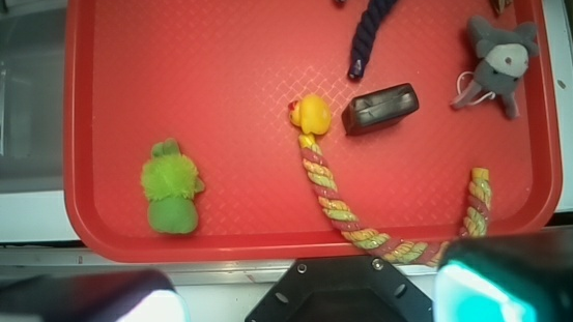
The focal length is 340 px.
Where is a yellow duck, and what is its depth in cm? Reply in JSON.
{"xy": [311, 115], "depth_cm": 27.5}
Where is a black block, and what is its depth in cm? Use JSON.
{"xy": [380, 109], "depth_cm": 25.6}
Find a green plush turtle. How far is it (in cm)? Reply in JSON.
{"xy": [171, 187], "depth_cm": 25.5}
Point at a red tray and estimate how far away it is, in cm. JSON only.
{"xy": [208, 30], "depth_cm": 29.4}
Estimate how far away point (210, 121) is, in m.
0.29
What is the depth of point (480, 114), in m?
0.30
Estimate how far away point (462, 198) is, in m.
0.29
